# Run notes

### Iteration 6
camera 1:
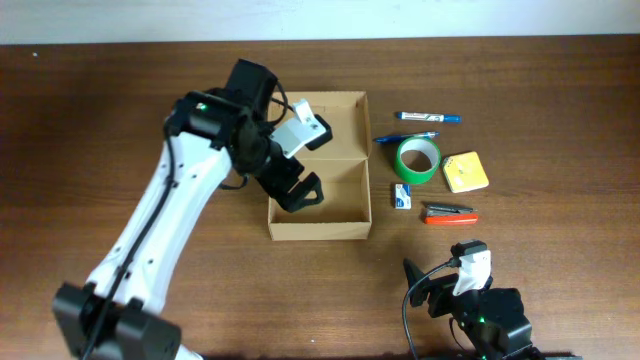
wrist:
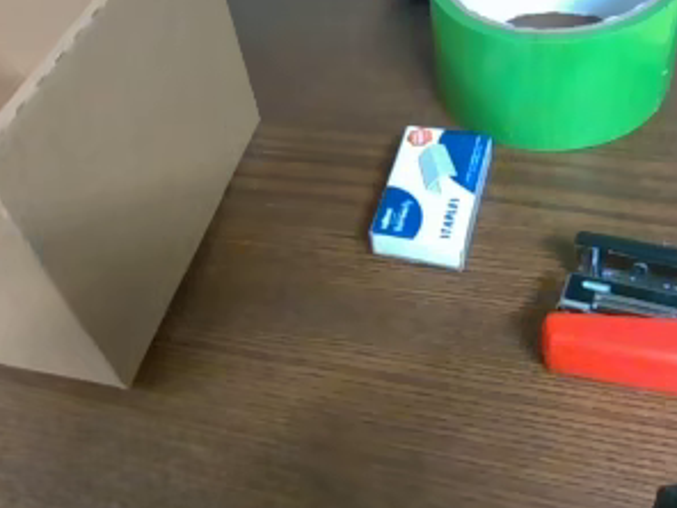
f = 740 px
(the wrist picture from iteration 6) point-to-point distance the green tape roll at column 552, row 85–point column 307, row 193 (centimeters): 9.6
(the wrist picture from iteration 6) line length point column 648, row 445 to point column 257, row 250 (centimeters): 14.2

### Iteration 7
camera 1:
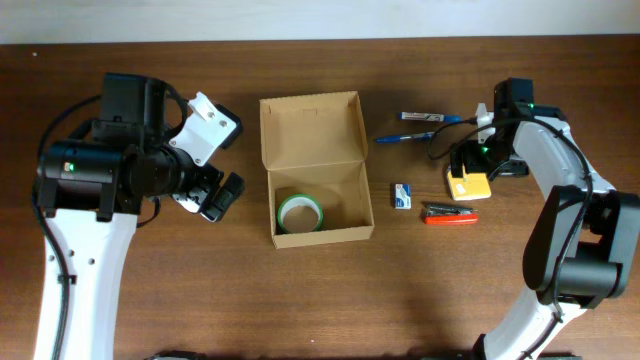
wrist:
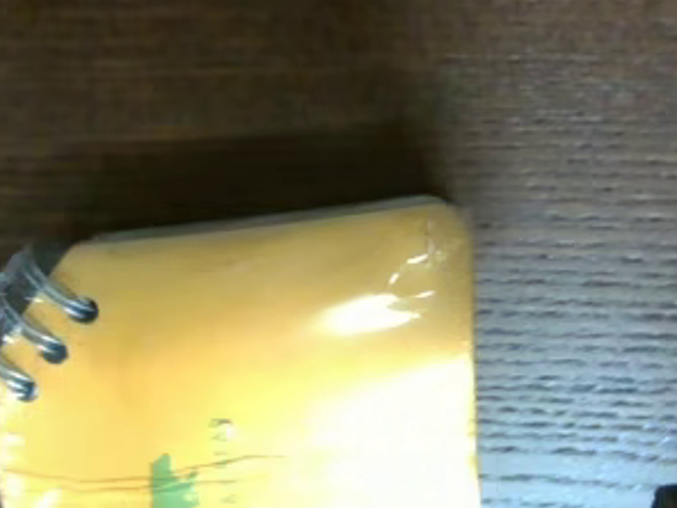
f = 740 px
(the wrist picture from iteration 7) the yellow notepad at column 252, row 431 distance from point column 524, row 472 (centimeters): 5.8
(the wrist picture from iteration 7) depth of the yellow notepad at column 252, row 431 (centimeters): 11.2
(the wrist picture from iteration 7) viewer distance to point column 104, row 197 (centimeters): 12.0
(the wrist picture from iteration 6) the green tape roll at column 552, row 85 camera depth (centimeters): 25.5
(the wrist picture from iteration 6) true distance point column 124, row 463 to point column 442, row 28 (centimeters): 18.5
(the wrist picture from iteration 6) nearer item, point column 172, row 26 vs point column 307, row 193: point column 172, row 26
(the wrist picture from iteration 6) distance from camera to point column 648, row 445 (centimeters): 20.9
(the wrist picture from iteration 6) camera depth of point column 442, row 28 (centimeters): 27.0
